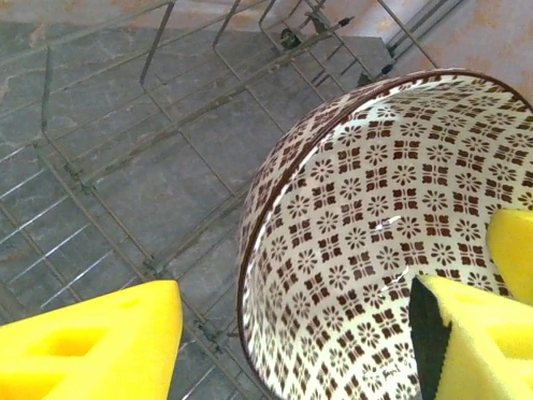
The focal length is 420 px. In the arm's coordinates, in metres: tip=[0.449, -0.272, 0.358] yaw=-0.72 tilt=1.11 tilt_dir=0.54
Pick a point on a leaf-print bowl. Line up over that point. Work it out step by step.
Leaf-print bowl: pixel (378, 193)
Where the gripper would land: (243, 319)
Offset right in the picture ≈ 0.061 m
Offset up in the picture ≈ 0.056 m
Picture right, in the arm's axes = (cos(yaw), sin(yaw)) = (cos(-0.72), sin(-0.72)) = (0.752, -0.659)
Picture up, in the arm's axes = (-sin(yaw), cos(yaw)) = (0.659, 0.752)
Move = offset right × picture right + offset up × picture up = 0.061 × (0.752, -0.659) + 0.056 × (0.659, 0.752) = (0.083, 0.002) m
New position = tip + move = (0.449, -0.272) + (0.083, 0.002) = (0.532, -0.270) m
Length of the move = √(0.083² + 0.002²) = 0.083 m
Lined up to begin with (within 0.02 m)? 0.083 ≥ 0.02, so no
